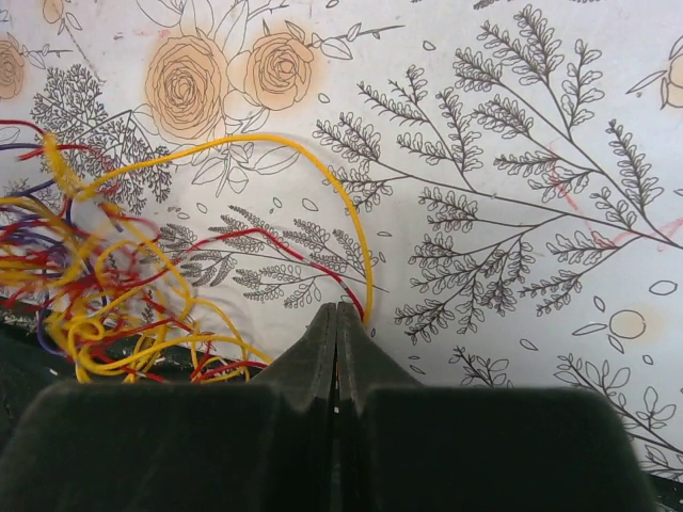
depth reading for the surface at (540,380) (millimeters) = 133
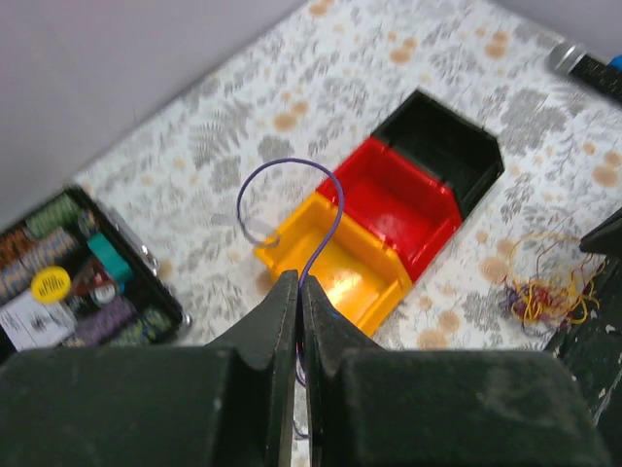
depth reading for the surface at (377,88) (millimeters) = 687
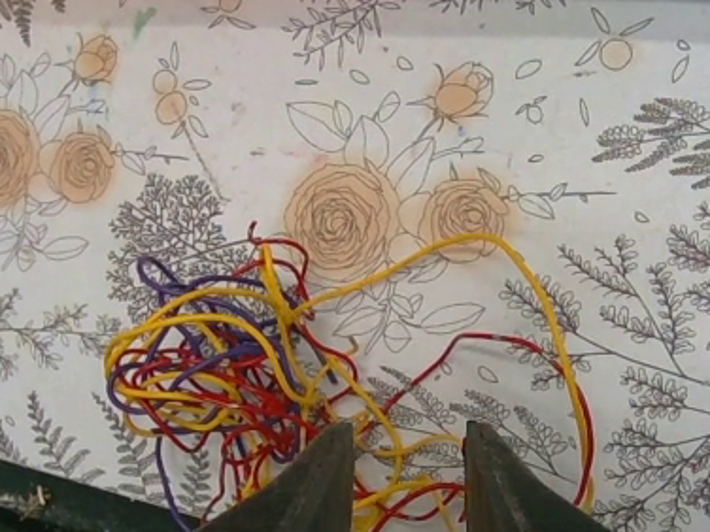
depth reading for the surface at (235,127) (millimeters) = 264
